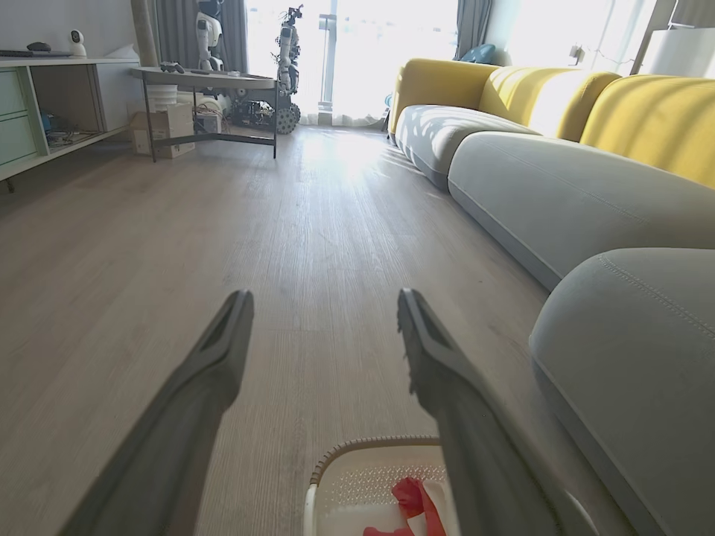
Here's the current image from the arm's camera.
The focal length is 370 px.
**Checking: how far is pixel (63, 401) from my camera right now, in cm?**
~59.5 centimeters.

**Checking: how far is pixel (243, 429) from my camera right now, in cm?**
~59.8 centimeters.

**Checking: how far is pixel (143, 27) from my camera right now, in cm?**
~213.9 centimeters.

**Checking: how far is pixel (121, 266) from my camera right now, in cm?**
~97.6 centimeters.

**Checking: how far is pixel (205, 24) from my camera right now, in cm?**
~260.3 centimeters.

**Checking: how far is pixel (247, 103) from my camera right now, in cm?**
~303.1 centimeters.

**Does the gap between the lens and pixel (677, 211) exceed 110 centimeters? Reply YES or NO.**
NO.

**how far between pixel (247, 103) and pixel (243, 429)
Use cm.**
~306.6 centimeters.

